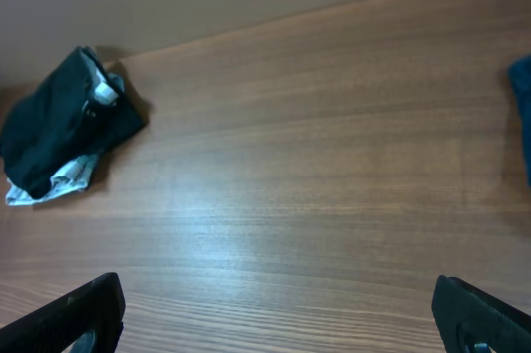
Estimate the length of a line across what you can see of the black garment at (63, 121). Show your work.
True size ~ 26.9 cm
Edges: (4, 166), (114, 84)
Apparent size = sqrt((114 - 4)**2 + (166 - 84)**2) = 137 px
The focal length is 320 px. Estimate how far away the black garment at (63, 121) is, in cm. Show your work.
Distance from the camera = focal length * true size / apparent size = 320 * 26.9 / 137 = 62.8 cm
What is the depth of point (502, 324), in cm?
6.7
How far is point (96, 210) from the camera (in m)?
0.589
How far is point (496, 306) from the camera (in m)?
0.071
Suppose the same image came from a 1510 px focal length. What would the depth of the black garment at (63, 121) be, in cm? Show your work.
Distance from the camera = focal length * true size / apparent size = 1510 * 26.9 / 137 = 296.5 cm
